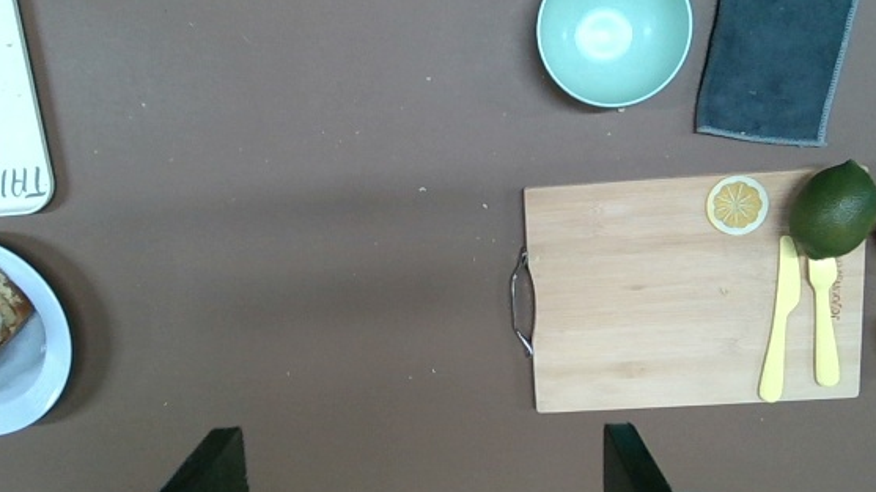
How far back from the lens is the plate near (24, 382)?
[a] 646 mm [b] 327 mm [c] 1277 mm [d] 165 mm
[a]
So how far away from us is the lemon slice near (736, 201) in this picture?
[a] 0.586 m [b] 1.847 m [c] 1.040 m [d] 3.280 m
[a]
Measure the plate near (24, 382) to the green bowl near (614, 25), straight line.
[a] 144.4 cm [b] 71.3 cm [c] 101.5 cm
[b]
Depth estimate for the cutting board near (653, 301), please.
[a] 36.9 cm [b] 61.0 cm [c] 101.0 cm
[b]
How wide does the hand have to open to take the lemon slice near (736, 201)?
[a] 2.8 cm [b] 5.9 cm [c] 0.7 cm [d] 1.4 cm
[b]
